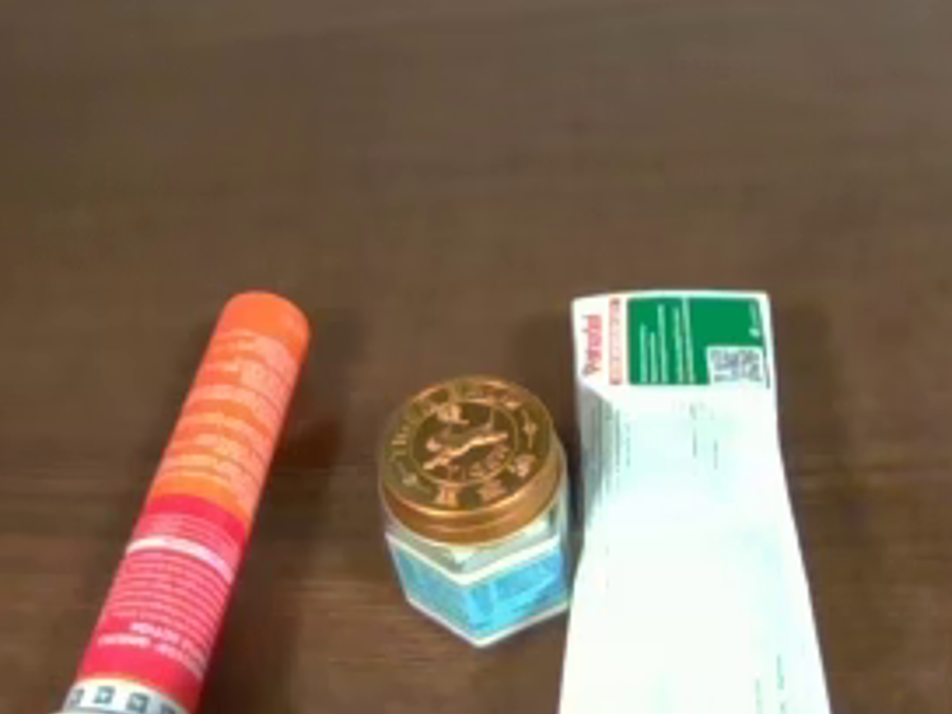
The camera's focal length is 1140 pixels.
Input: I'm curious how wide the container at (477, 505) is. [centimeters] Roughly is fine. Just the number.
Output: 4
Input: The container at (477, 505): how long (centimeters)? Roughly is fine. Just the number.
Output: 6
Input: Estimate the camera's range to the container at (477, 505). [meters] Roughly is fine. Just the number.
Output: 0.23
